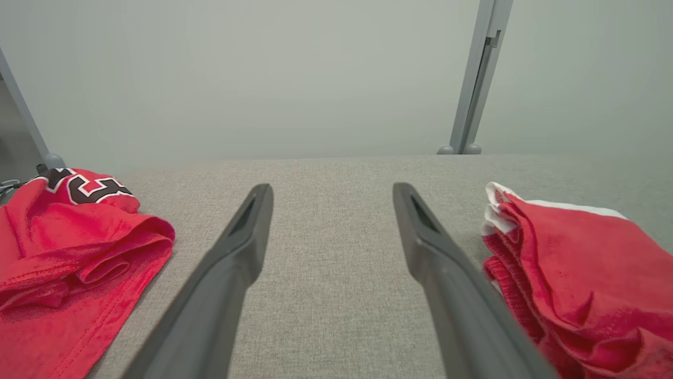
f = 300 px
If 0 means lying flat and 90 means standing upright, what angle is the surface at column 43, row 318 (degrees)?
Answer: 42°.
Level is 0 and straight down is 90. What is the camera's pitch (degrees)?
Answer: 32°.
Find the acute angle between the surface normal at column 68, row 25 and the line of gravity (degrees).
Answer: 86°.
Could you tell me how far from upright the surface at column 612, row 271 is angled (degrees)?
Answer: 72°.
